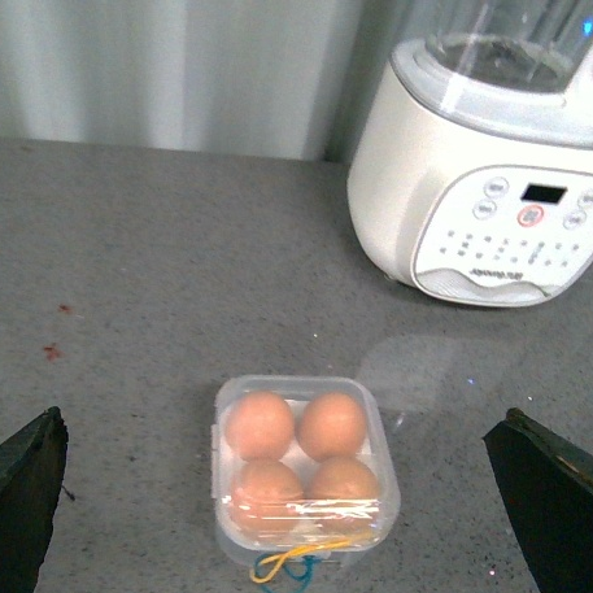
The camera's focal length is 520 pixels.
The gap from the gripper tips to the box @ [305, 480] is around 19.3 cm.
